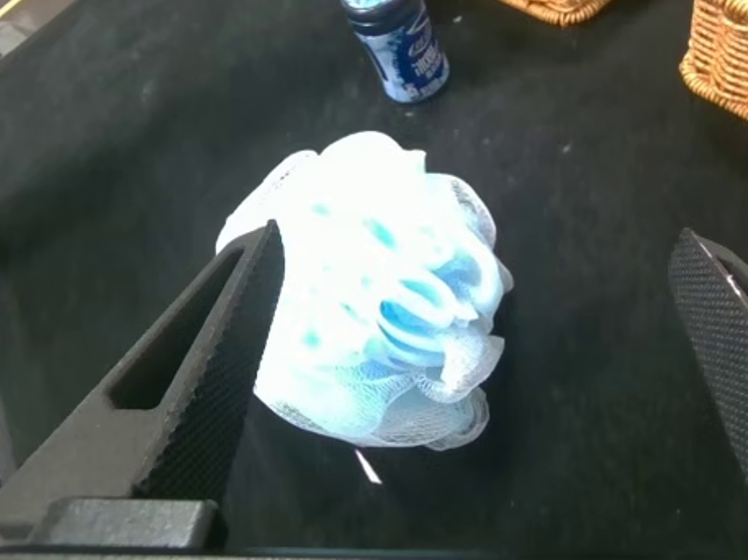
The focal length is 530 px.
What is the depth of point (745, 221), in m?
0.263
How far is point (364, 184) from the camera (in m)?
0.221
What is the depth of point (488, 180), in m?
0.326
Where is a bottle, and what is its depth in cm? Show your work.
Pixel: (383, 4)
Opposite edges: (364, 44), (429, 21)
Apparent size = sqrt((429 - 364)^2 + (44 - 21)^2) = 69 px
True size: about 4.3 cm
Depth = focal length * true size / apparent size = 530 * 4.3 / 69 = 33.0 cm
